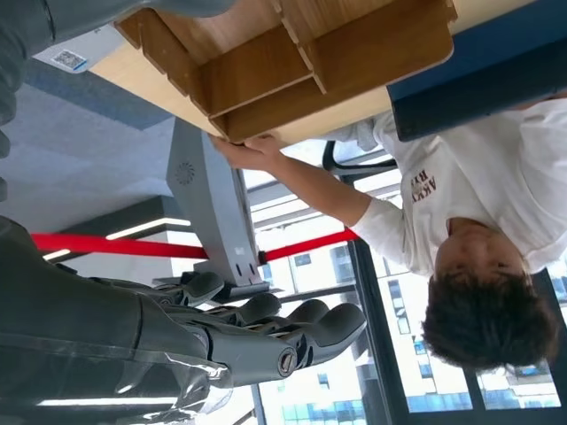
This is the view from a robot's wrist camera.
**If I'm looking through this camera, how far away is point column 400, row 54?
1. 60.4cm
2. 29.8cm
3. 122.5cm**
2.

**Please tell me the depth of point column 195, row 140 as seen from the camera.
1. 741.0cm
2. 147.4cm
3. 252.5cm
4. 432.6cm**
2.

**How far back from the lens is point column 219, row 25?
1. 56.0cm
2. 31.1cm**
2.

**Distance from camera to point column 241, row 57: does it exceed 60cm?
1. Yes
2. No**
2.

